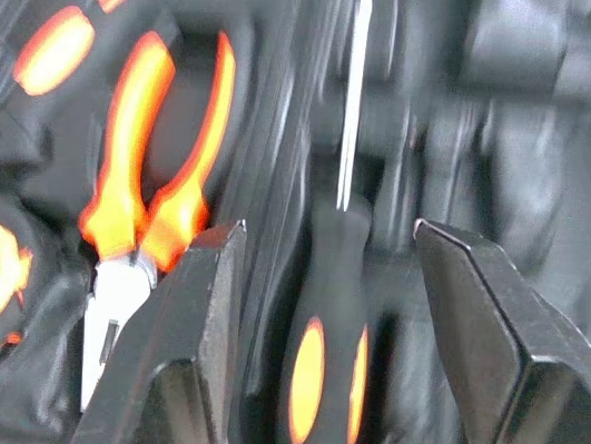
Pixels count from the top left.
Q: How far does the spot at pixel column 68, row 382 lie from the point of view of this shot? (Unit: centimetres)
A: The camera sees the spot at pixel column 68, row 382 at a depth of 12 centimetres.
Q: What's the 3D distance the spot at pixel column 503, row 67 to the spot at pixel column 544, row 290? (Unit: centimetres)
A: The distance separating the spot at pixel column 503, row 67 and the spot at pixel column 544, row 290 is roughly 8 centimetres.
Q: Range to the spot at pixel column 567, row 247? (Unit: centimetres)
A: From the lens, the spot at pixel column 567, row 247 is about 14 centimetres away.
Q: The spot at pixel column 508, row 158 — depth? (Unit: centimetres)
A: In this image, the depth of the spot at pixel column 508, row 158 is roughly 15 centimetres.
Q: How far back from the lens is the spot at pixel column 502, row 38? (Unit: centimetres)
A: Along the camera's viewing axis, the spot at pixel column 502, row 38 is 16 centimetres out.
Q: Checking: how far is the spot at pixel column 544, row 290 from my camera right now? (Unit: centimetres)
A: From the lens, the spot at pixel column 544, row 290 is about 14 centimetres away.
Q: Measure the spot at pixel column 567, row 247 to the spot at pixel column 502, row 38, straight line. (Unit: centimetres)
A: In the real scene, the spot at pixel column 567, row 247 and the spot at pixel column 502, row 38 are separated by 8 centimetres, point to point.
